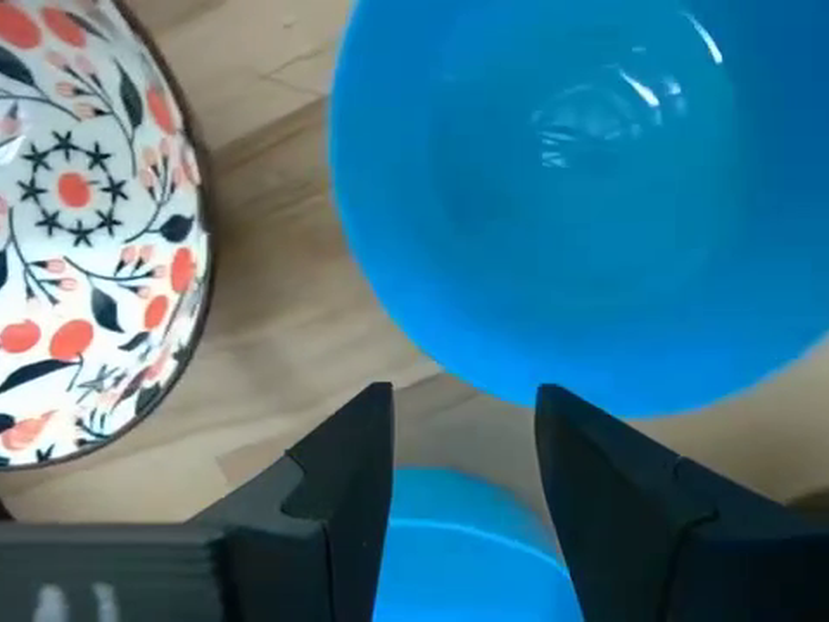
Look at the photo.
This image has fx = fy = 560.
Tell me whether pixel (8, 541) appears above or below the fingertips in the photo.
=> below
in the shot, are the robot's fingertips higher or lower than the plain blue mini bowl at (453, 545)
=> higher
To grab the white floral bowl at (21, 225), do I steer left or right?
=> left
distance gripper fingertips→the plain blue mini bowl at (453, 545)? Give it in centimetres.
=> 10.2
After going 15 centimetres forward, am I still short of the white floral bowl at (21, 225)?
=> nope
